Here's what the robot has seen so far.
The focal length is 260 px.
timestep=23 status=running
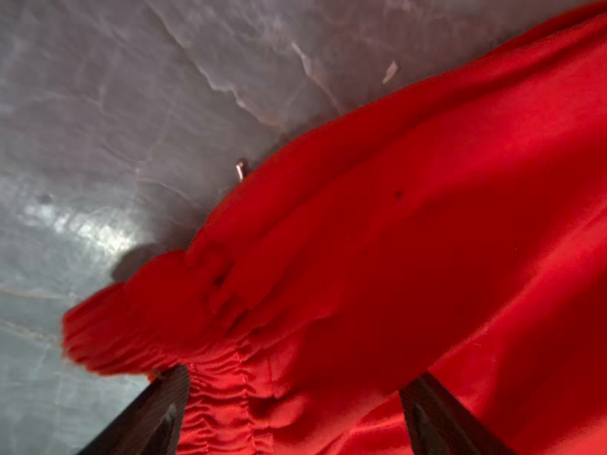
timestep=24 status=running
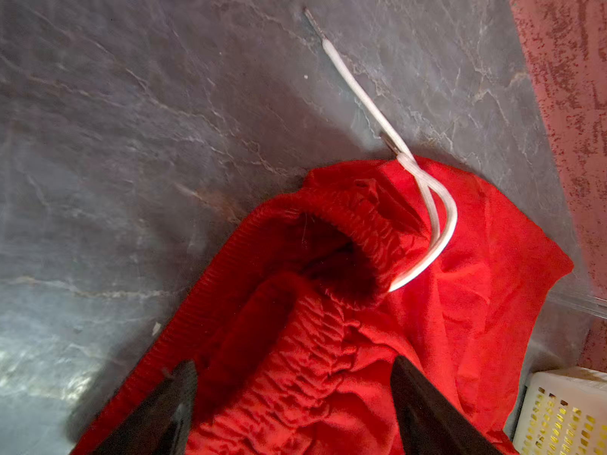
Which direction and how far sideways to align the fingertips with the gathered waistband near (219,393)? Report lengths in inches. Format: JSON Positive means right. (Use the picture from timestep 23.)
{"right_in": -0.9}

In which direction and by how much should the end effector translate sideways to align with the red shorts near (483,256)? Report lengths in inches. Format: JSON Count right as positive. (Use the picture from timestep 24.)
{"right_in": 7.0}

